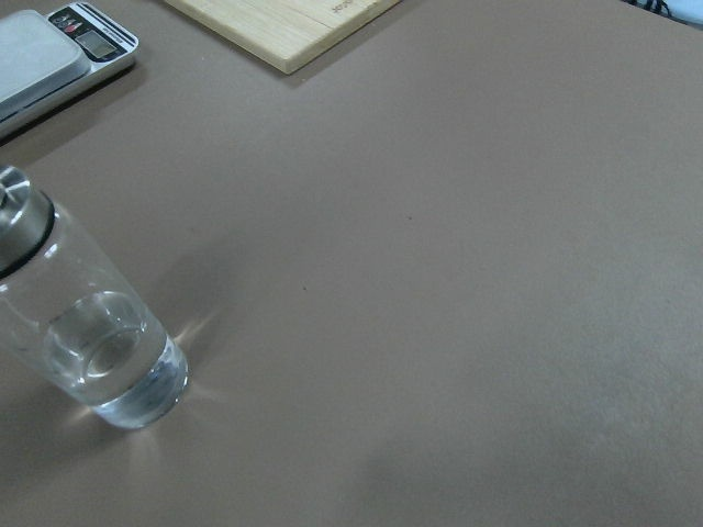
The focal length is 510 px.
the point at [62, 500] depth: 29 centimetres
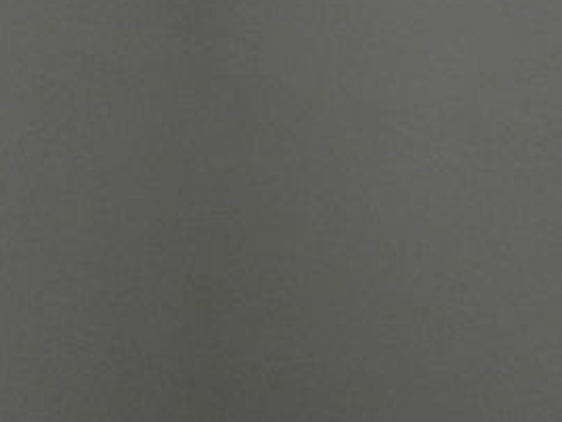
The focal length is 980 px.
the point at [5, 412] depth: 39 centimetres
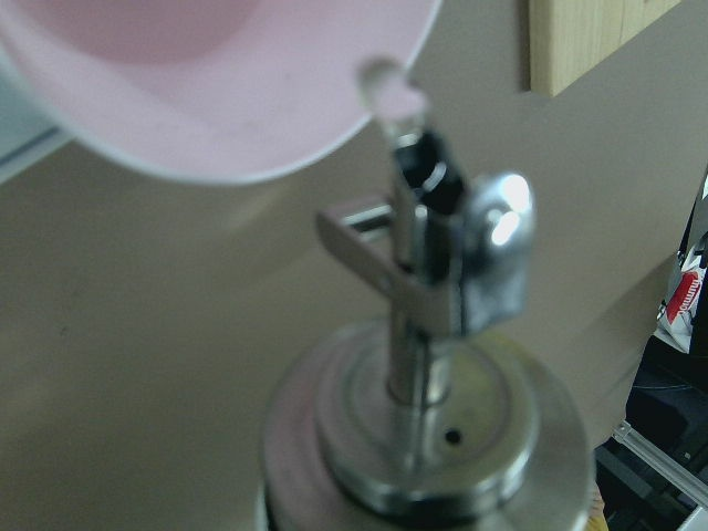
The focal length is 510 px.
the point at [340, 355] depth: 15 centimetres
